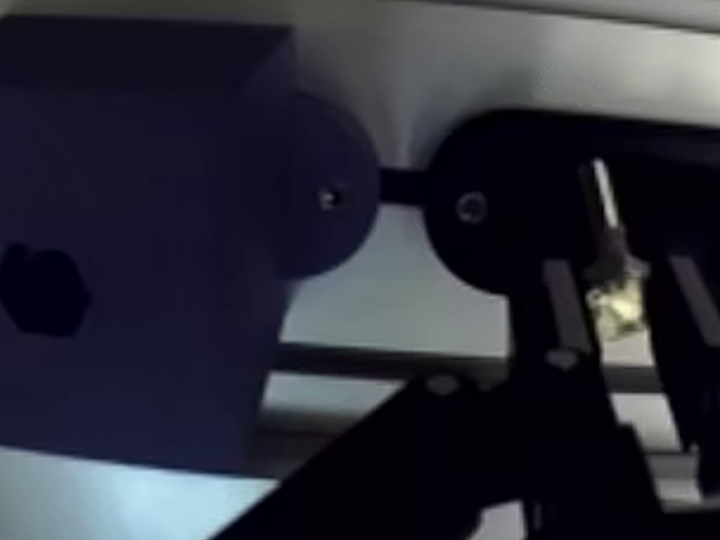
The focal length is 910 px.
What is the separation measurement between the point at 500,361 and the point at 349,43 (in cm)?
9.4

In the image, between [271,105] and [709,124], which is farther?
[709,124]

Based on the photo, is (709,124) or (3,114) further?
(709,124)

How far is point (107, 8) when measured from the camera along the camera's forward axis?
20.6 centimetres

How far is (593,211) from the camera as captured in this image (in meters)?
0.188

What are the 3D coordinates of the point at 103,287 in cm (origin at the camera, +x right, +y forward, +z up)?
(-4.6, 15.7, -0.3)

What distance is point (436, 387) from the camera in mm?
130

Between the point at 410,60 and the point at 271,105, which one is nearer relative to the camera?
the point at 271,105

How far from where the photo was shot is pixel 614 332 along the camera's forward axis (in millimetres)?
174

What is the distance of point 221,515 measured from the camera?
253 mm

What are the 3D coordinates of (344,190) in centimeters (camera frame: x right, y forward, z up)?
(-0.4, 21.0, 1.8)

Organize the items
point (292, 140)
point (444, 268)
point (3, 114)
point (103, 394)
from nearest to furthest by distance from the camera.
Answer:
point (3, 114)
point (103, 394)
point (292, 140)
point (444, 268)

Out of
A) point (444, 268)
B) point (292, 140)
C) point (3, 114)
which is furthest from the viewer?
point (444, 268)

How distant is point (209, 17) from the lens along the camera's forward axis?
20.6cm

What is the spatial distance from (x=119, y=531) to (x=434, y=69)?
161mm

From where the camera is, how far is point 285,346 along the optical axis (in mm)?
245

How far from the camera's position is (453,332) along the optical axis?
23.5 cm

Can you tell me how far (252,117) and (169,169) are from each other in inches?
0.79

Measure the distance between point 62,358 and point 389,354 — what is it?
0.103m

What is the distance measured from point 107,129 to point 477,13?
0.095 metres

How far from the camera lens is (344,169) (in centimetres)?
20.8

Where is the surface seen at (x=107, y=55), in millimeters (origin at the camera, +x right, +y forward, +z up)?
(-49, 168, 41)

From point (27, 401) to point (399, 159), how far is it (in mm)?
103
